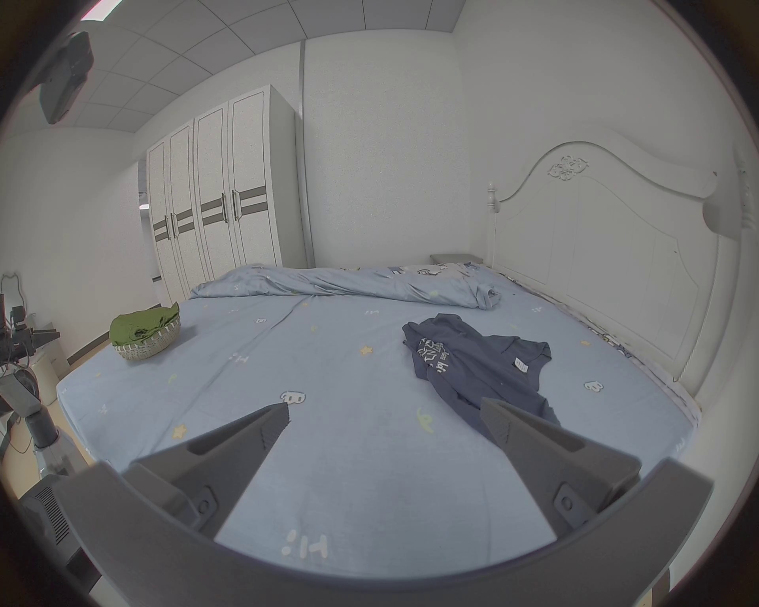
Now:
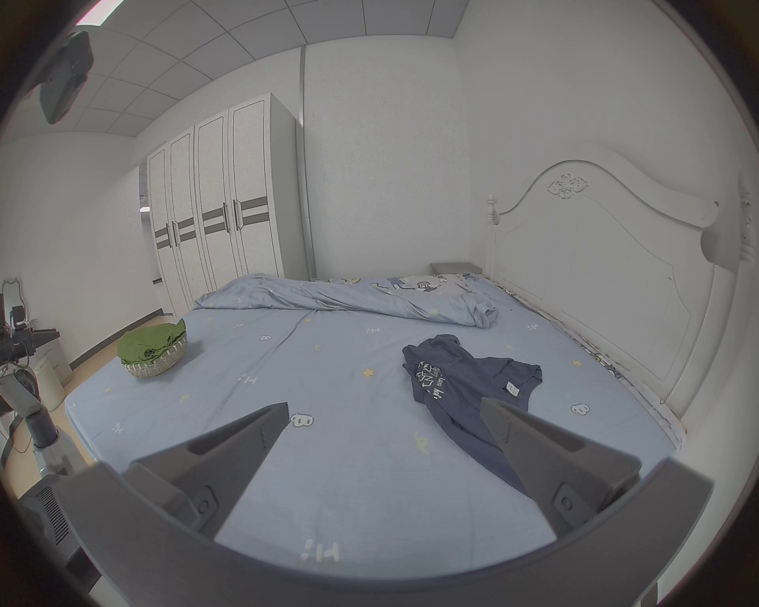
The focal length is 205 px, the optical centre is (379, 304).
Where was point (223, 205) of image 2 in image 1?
[222, 196]
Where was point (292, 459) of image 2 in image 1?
[279, 438]
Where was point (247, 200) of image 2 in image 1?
[246, 190]
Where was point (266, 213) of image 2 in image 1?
[264, 203]
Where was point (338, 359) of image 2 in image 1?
[334, 338]
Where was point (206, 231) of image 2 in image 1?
[205, 222]
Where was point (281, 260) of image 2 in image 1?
[280, 250]
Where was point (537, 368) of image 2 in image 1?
[545, 345]
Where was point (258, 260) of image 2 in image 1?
[256, 250]
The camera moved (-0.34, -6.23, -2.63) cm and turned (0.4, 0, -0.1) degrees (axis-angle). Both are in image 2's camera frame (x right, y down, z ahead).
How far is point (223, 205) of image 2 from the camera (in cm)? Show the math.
In image 1: (222, 196)
Lens distortion: too large to triangulate
Depth ≈ 130.4 cm
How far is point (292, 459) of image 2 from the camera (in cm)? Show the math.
In image 1: (279, 438)
Lens distortion: too large to triangulate
Depth ≈ 29.4 cm
